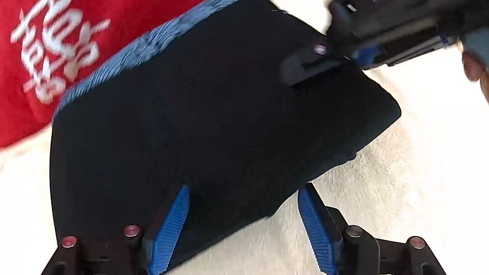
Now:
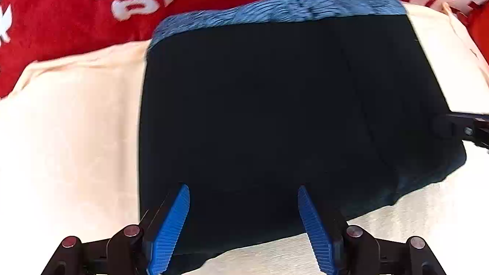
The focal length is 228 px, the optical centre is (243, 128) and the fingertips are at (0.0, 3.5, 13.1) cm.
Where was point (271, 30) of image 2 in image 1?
[130, 75]
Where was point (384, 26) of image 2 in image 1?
[233, 15]
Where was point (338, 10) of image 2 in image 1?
[178, 30]
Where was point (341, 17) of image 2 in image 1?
[183, 34]
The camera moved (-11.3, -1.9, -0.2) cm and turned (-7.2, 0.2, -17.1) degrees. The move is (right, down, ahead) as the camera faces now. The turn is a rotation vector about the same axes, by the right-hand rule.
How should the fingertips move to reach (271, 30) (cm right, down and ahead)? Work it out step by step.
Match in image 1: (130, 75)
Lens distortion: too large to triangulate
Depth by eye ~ 18.8 cm
Right of the camera ~ 2.5 cm
Down from the camera ~ -8.8 cm
From the fingertips = (right, down, depth) - fingertips = (2.5, -8.8, 18.8) - (0.0, 3.5, 13.1) = (2.5, -12.3, 5.7) cm
Between the fingers? no
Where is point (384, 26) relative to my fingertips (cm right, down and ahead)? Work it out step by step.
Match in image 1: (233, 15)
Lens distortion: too large to triangulate
Depth by eye ~ 18.2 cm
Right of the camera ~ 14.4 cm
Down from the camera ~ -10.5 cm
From the fingertips = (right, down, depth) - fingertips = (14.4, -10.5, 18.2) - (0.0, 3.5, 13.1) = (14.4, -14.0, 5.1) cm
Between the fingers? no
